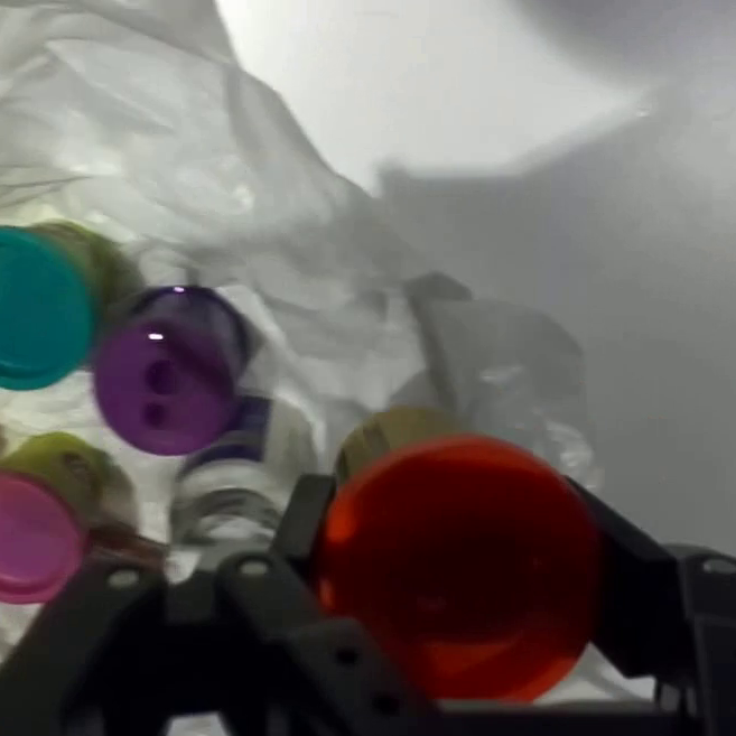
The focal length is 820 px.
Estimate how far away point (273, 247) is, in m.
0.245
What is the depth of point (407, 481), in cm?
14.9
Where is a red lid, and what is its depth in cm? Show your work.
Position in the image: (462, 570)
Opposite edges: (362, 472), (577, 657)
Size in pixels = sqrt((577 - 362)^2 + (657 - 472)^2) = 284 px
Real size ≈ 5.3 cm
Depth = focal length * real size / size in pixels = 820 * 5.3 / 284 = 15.3 cm
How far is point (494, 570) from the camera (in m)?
0.151
